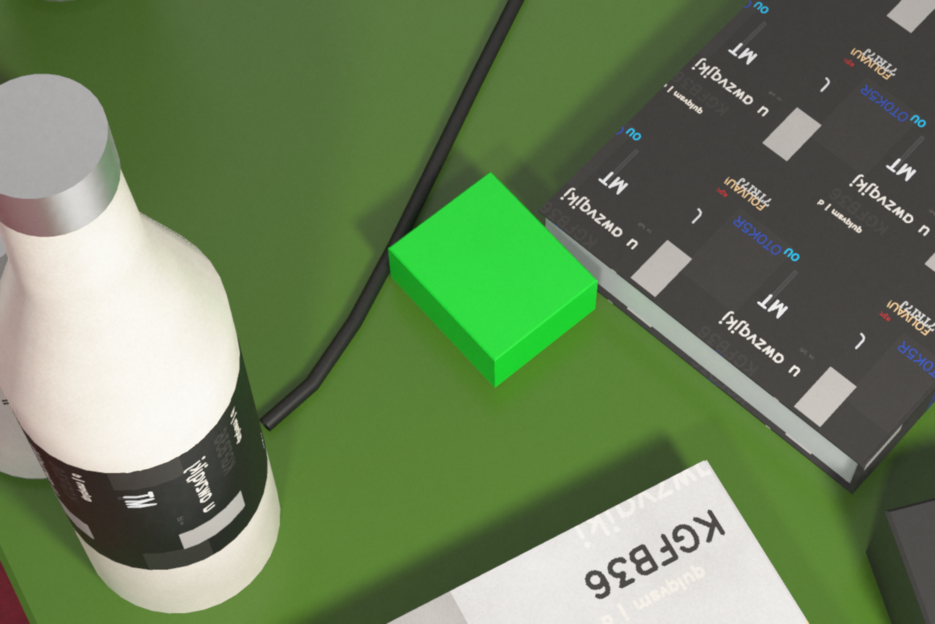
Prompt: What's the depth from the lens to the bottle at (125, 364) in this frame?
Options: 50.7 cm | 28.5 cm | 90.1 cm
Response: 50.7 cm

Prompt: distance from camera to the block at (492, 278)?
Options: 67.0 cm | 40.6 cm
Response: 67.0 cm

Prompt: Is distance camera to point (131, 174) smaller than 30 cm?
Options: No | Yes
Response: No

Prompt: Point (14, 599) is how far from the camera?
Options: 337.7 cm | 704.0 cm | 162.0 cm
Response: 162.0 cm

